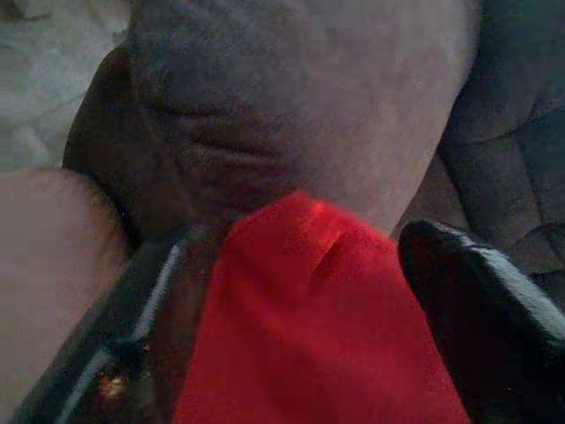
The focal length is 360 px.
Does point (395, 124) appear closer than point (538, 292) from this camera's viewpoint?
No

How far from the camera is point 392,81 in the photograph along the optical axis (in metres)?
0.242

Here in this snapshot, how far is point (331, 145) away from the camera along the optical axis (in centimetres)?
20.0

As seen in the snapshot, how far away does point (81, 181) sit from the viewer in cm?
37.3

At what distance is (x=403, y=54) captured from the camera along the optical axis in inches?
10.03

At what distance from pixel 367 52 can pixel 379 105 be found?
33 mm

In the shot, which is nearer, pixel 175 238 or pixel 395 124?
pixel 175 238

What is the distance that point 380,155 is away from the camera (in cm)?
23.4

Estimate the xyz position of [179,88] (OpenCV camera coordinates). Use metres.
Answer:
(-0.051, -0.059, 0.173)

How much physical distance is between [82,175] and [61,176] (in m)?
0.020

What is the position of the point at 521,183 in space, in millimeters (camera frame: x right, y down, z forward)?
(435, -51, 660)

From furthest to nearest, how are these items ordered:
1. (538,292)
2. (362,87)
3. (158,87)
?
(362,87)
(158,87)
(538,292)

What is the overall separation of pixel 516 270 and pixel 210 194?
15.9 centimetres

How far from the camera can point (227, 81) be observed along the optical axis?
0.563 feet

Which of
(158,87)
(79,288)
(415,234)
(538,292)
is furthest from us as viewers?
(79,288)

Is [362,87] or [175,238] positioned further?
[362,87]

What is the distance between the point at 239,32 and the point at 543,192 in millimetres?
704

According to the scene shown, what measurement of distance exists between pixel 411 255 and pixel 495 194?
686 mm

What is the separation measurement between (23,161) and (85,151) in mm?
340

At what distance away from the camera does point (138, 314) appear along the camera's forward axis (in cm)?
6.0

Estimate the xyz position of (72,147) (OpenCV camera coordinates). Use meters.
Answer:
(-0.236, -0.071, 0.394)

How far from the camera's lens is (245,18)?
0.584 ft

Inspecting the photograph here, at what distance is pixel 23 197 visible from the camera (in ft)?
1.227
